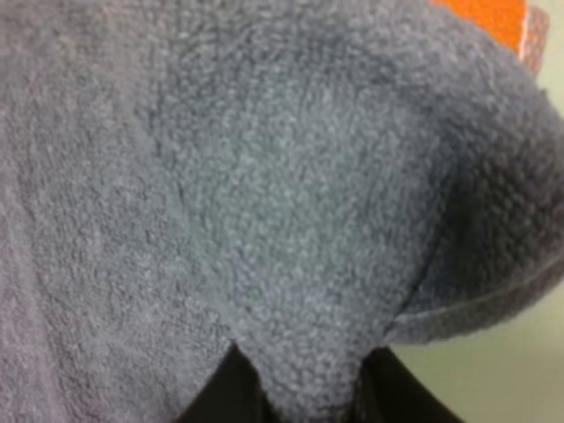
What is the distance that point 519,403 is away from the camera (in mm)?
94

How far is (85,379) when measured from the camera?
0.09m

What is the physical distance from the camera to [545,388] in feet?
0.29

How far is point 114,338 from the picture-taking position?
0.359 feet

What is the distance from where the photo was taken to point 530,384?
9.1 centimetres

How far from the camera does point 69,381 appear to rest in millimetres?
87

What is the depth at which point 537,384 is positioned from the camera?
89 millimetres
